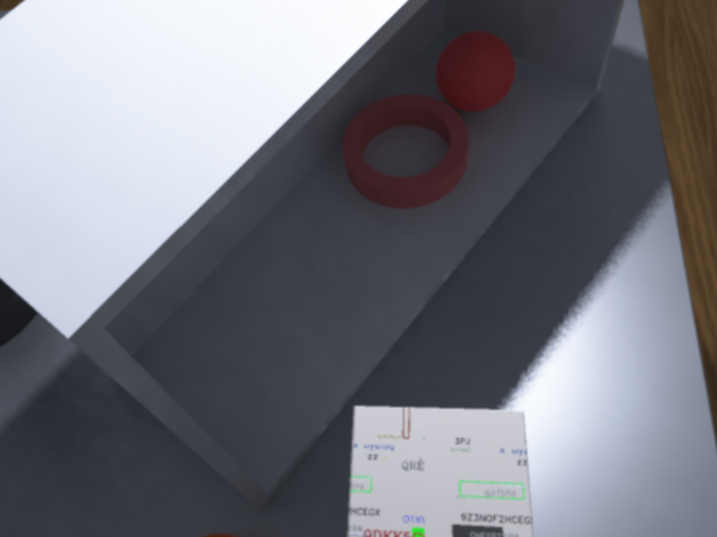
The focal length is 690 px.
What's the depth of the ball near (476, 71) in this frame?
56.8 cm
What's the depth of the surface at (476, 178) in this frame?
58.4 cm
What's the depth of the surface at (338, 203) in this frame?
58.6 cm
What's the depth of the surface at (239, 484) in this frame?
41.9 cm
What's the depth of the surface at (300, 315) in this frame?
53.6 cm
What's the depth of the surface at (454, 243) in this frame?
55.5 cm
